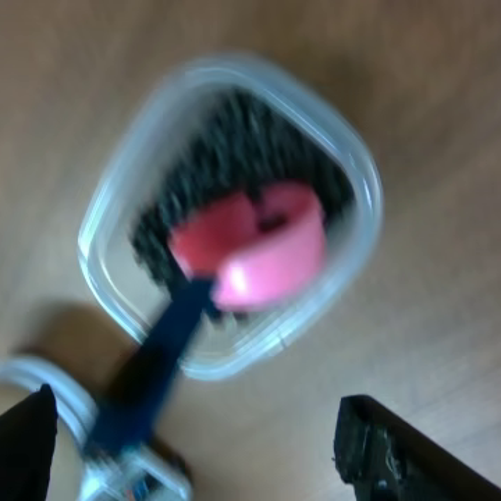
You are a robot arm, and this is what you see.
Horizontally speaking, is the pink scoop seen at (252, 244) right of the tool tip?
A. Yes
B. No
A.
How much reach is still needed along the approach axis to get level with the pink scoop seen at (252, 244)?
A. 4.9 in
B. 3.3 in
C. 2.2 in
D. 1.5 in
A.
